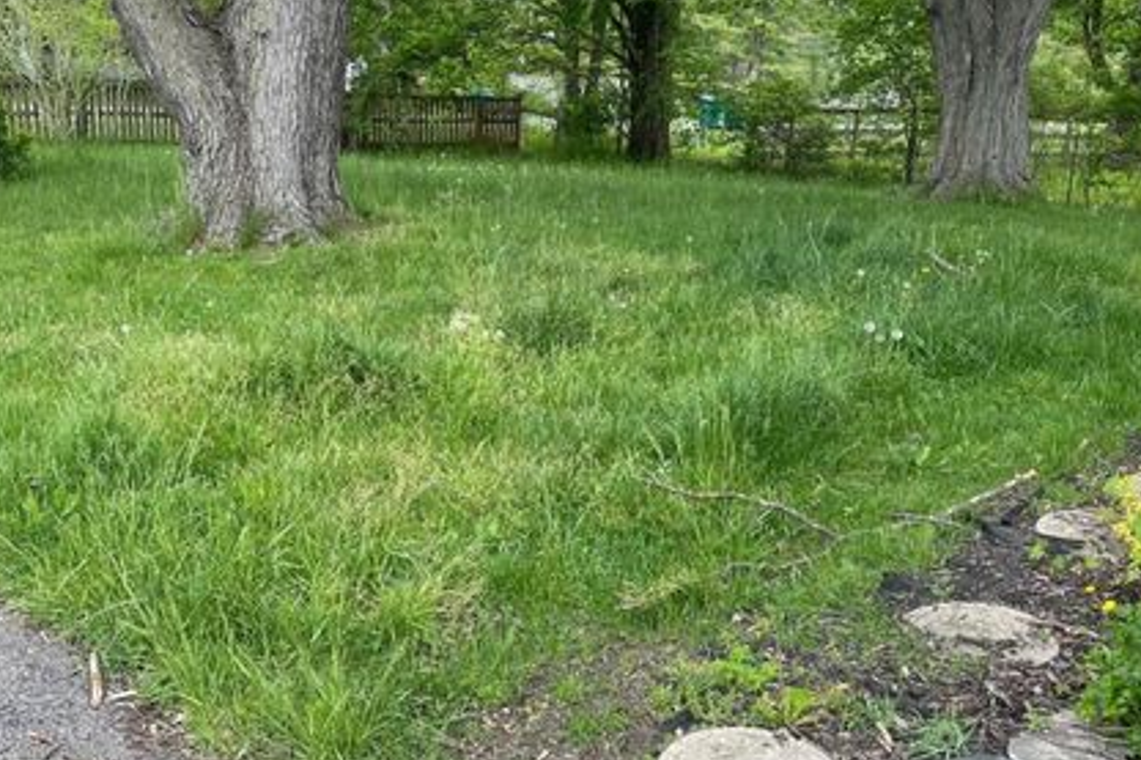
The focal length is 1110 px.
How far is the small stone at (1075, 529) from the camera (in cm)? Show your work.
Endpoints: (1036, 520), (1117, 547)
Physical size ≈ 22.8 cm
Apparent size = √((1117 - 1036)² + (547 - 520)²) = 85 px
Distance = focal length · physical size / apparent size = 1110 · 22.8 / 85 = 297.7 cm
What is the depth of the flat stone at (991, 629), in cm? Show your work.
Endpoints: (904, 615), (1060, 650)
Physical size ≈ 35.4 cm
Apparent size = √((1060 - 904)² + (650 - 615)²) = 160 px
Distance = focal length · physical size / apparent size = 1110 · 35.4 / 160 = 245.6 cm
